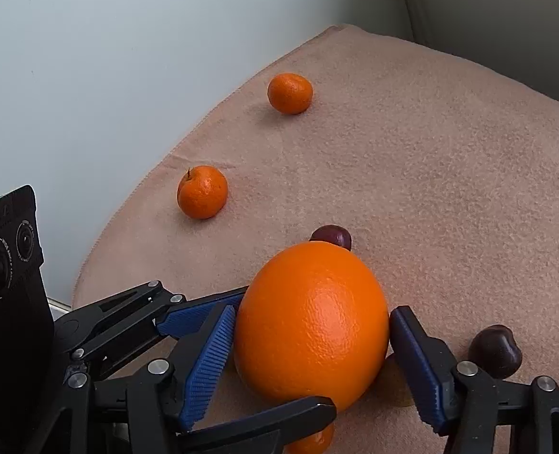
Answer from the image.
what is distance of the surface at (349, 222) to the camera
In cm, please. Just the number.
16.5
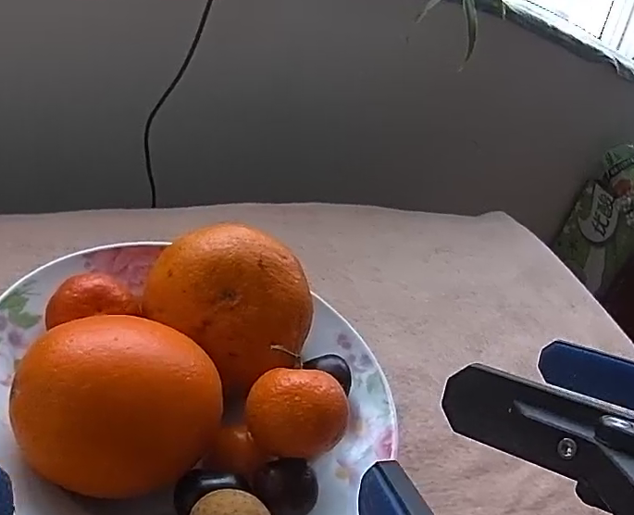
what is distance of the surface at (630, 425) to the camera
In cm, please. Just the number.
11.0
